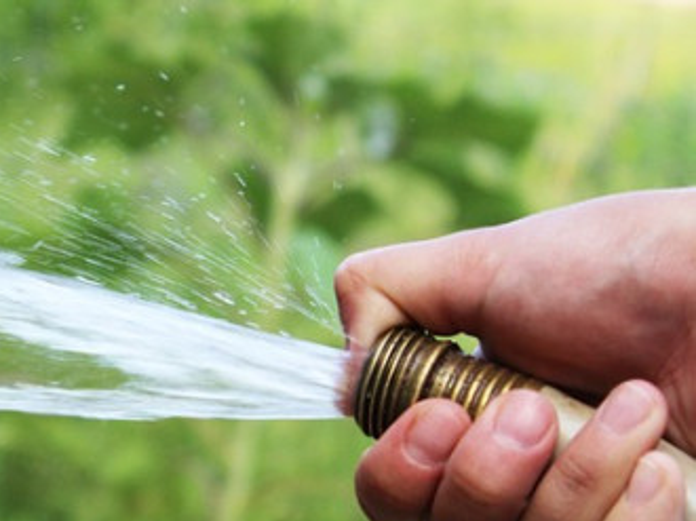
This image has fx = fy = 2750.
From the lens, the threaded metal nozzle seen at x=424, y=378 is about 23.4 inches away.
